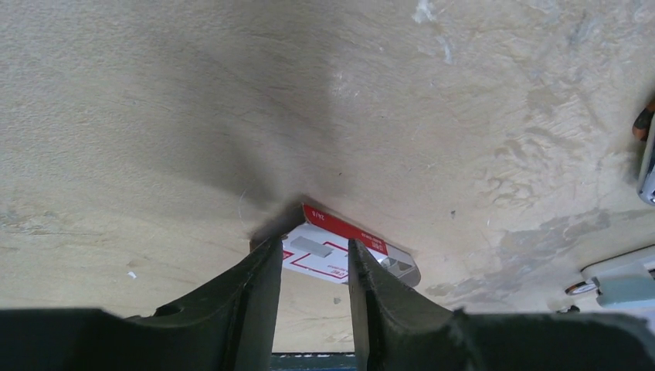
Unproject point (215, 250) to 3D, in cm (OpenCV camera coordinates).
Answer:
(-6.1, 3.2, 17.3)

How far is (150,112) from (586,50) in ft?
0.486

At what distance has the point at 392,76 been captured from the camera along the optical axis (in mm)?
109

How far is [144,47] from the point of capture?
88mm

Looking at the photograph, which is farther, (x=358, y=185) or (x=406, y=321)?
(x=358, y=185)

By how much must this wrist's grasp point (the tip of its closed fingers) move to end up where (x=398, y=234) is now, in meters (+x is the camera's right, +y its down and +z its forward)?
(0.047, 0.003, 0.047)

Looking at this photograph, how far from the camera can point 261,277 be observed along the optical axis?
103 millimetres

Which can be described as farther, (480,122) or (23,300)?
(23,300)

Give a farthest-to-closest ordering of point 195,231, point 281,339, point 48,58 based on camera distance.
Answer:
point 281,339
point 195,231
point 48,58

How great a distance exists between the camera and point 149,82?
0.095 m

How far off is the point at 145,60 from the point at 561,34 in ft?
0.422

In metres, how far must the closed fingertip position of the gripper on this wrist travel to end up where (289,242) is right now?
0.014

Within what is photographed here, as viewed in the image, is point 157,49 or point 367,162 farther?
point 367,162

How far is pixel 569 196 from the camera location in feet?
0.648

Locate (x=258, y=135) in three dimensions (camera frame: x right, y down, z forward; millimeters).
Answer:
(-27, -19, 119)

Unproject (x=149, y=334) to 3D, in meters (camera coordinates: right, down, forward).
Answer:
(-0.024, 0.019, 0.043)

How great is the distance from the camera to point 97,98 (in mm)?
96

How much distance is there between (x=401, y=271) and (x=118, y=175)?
0.158 meters

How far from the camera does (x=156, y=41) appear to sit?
0.087 m

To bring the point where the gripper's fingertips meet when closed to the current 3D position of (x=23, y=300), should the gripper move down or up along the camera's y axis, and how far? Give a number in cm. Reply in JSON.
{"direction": "down", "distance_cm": 3.6}

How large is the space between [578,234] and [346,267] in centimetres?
18.7

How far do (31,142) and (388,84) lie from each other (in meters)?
0.116

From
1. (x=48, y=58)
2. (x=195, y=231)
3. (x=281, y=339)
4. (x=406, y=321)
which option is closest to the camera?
(x=406, y=321)

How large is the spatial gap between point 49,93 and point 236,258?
11.5 cm

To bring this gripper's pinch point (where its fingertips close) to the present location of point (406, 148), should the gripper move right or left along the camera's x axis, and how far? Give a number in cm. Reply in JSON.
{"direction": "right", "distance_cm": 3.9}

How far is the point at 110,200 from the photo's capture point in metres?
0.131

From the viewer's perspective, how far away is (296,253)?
163 mm
